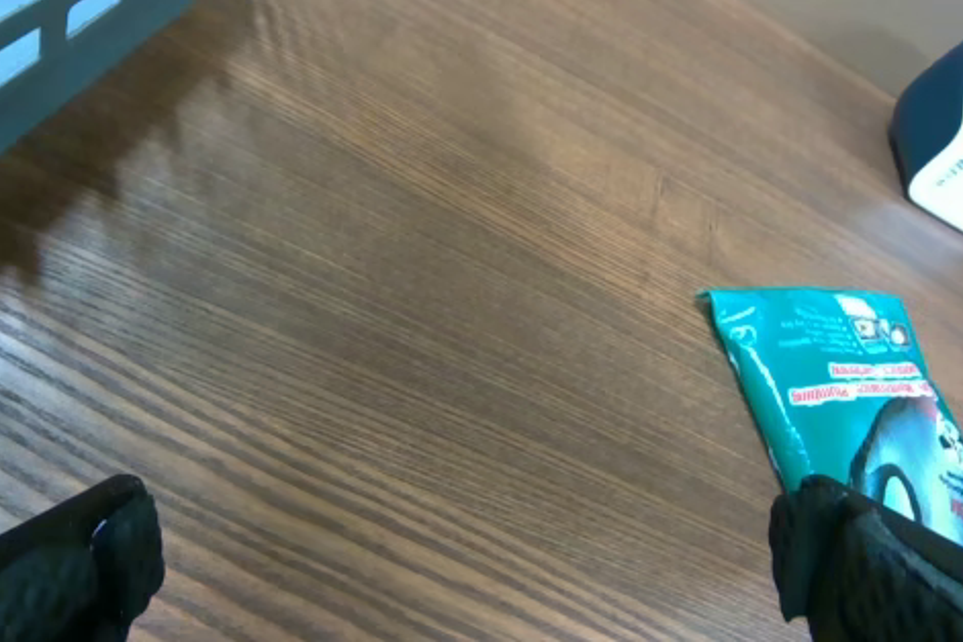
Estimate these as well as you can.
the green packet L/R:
Right.
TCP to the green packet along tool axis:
166 mm.
